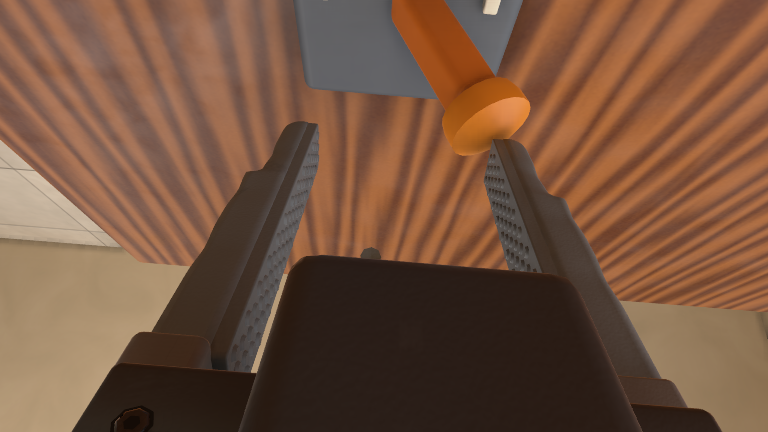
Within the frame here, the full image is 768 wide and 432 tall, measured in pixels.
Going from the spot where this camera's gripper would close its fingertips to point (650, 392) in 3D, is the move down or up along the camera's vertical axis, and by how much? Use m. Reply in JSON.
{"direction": "down", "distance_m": 0.050}

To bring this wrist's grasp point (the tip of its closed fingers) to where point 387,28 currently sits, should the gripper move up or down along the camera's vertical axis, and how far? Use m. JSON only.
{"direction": "up", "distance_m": 0.063}

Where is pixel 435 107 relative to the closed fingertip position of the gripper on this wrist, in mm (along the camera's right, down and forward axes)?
(25, -45, 128)

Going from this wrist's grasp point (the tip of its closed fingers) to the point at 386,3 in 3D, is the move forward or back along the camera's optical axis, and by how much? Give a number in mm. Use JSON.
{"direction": "forward", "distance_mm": 37}

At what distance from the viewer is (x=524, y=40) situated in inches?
9.61

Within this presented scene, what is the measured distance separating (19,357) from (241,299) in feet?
9.760

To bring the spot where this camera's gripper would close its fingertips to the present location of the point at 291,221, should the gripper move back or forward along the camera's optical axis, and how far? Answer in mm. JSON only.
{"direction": "back", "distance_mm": 40}

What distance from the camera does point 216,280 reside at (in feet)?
0.302

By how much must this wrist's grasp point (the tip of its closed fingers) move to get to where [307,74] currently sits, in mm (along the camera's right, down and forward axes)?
(-46, -51, 79)

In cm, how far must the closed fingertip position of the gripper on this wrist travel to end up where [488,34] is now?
8.6

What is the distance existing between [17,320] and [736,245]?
9.935ft

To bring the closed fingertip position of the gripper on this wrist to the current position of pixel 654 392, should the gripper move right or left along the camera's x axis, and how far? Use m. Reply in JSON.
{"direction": "right", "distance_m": 0.037}

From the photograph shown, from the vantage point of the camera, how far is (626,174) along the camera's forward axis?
1.135 feet

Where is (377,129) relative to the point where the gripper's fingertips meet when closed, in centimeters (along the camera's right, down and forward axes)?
(-1.1, -3.6, 15.1)

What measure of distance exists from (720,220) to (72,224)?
2.737m

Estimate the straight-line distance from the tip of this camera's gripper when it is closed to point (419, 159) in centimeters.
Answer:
18.2

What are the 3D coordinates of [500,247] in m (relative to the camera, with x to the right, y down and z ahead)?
(0.116, 0.031, 0.476)

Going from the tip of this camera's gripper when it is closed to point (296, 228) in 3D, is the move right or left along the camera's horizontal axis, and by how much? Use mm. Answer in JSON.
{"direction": "left", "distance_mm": 31}

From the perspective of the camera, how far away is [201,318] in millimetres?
84

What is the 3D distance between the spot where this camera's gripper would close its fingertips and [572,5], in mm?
126
